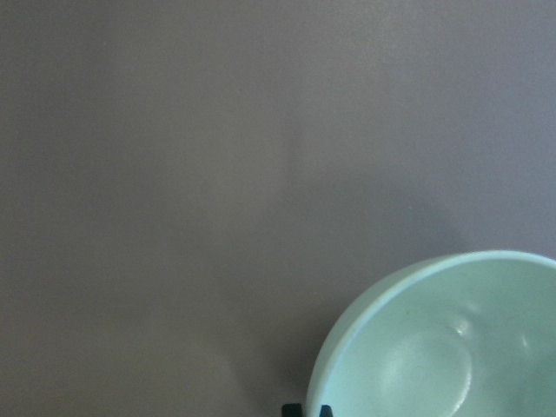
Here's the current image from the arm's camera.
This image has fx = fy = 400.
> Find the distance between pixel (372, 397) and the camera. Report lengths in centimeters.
I'd estimate 19.2 cm.
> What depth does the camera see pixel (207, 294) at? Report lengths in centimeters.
19.9 cm.
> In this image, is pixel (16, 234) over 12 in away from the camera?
Nope
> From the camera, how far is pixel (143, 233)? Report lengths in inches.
It's roughly 7.7 in from the lens.
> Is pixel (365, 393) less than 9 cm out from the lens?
Nope
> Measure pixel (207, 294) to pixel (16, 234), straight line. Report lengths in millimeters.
My estimate is 93 mm.
